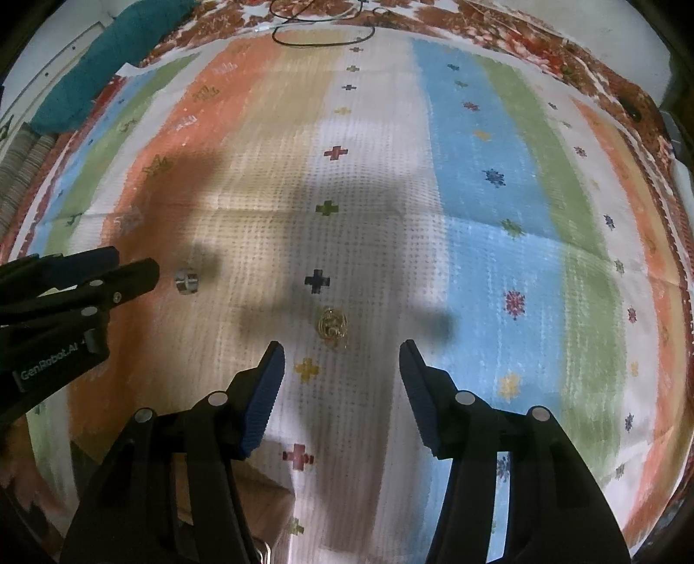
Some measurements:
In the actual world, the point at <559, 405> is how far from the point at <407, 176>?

22.1cm

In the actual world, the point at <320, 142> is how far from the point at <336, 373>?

18.7cm

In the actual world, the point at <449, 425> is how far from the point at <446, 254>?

12.8cm

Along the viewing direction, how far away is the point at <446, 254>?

17.4cm

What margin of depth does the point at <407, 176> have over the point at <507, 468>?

6.9cm

